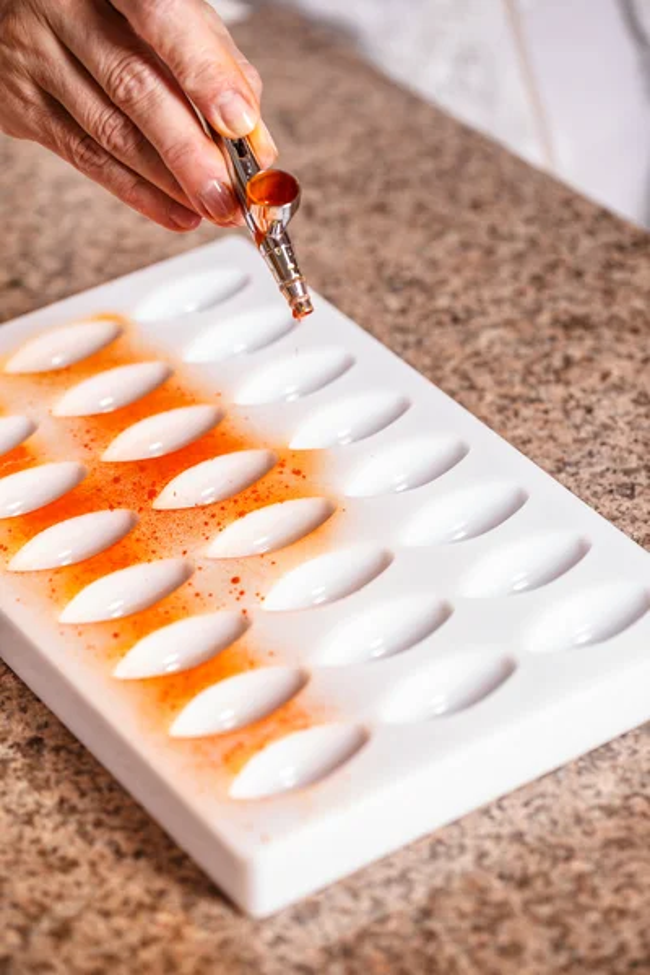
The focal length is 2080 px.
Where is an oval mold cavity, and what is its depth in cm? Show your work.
Position in the image: (298, 761)
Edges: (231, 790), (364, 732)
Span in pixels = sqrt((364 - 231)^2 + (790 - 732)^2) = 145 px
Real span: about 4.3 cm
Distance = focal length * real span / span in pixels = 2080 * 4.3 / 145 = 61.7 cm
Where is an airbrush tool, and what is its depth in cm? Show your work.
Position in the image: (268, 215)
Edges: (203, 119), (307, 314)
Span in pixels = sqrt((307 - 203)^2 + (314 - 119)^2) = 221 px
Real span: about 7.5 cm
Distance = focal length * real span / span in pixels = 2080 * 7.5 / 221 = 70.6 cm
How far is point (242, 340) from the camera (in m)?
0.805
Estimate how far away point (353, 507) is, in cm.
70.3
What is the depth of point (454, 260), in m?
0.881
